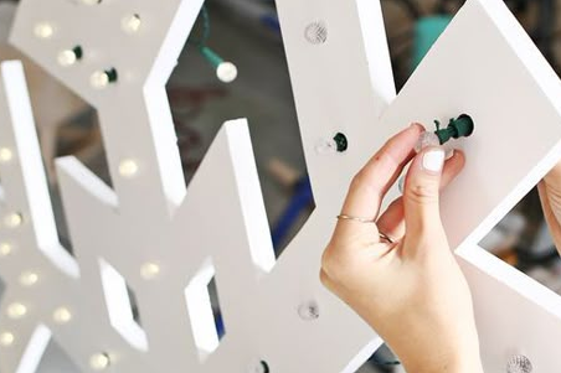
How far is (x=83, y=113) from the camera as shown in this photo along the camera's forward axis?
3546mm

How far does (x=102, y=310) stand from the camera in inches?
41.5

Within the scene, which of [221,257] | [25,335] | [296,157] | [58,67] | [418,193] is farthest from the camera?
[296,157]

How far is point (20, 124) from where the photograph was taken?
1074 mm

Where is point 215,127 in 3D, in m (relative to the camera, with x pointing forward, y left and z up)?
(3.54, 0.27, 0.25)

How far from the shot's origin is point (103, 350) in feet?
3.57

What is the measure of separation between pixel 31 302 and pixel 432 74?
81cm

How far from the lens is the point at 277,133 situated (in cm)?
357

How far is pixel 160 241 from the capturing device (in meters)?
0.93

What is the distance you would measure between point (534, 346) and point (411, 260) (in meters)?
0.13

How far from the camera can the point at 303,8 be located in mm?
696

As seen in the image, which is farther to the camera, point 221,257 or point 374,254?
point 221,257

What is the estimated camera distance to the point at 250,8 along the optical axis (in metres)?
4.40

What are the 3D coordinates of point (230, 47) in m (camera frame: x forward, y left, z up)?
(4.35, 0.26, 0.73)

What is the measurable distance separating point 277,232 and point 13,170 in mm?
1590

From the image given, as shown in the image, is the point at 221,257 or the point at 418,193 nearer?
the point at 418,193

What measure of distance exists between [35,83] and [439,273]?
238 cm

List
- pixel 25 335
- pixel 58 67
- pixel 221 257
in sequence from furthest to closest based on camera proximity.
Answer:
1. pixel 25 335
2. pixel 58 67
3. pixel 221 257

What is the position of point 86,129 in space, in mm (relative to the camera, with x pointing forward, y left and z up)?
(3480, 797, 235)

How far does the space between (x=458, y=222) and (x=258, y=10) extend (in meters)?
3.82

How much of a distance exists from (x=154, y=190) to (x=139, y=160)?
0.04 m

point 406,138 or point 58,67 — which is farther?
point 58,67

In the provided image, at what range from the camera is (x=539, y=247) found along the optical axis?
2.48m
